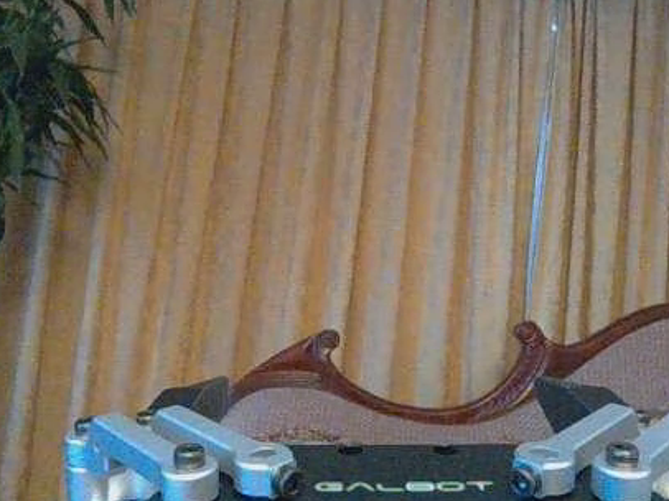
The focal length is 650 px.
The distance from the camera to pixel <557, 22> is 2374 mm.
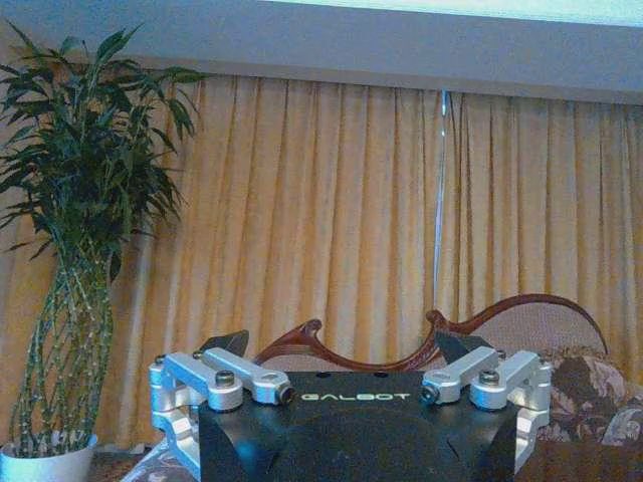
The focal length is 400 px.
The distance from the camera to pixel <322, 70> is 2323 mm.
